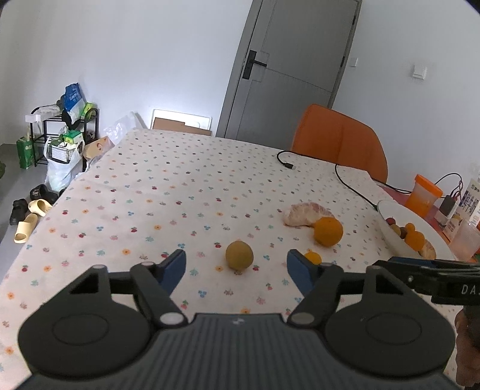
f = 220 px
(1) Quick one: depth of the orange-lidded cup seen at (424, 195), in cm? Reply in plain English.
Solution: The distance from the camera to the orange-lidded cup seen at (424, 195) is 45.4cm.
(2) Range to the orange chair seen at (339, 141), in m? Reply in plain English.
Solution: The depth of the orange chair seen at (339, 141) is 0.806m.
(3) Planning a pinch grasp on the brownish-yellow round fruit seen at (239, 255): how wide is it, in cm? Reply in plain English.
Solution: The span of the brownish-yellow round fruit seen at (239, 255) from edge to edge is 2.8cm.
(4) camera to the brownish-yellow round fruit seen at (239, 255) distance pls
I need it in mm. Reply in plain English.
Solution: Measured from the camera, the brownish-yellow round fruit seen at (239, 255) is 199mm away.
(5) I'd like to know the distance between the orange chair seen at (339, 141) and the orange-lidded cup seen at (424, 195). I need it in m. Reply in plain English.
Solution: Measured point to point, the orange chair seen at (339, 141) and the orange-lidded cup seen at (424, 195) are 0.429m apart.
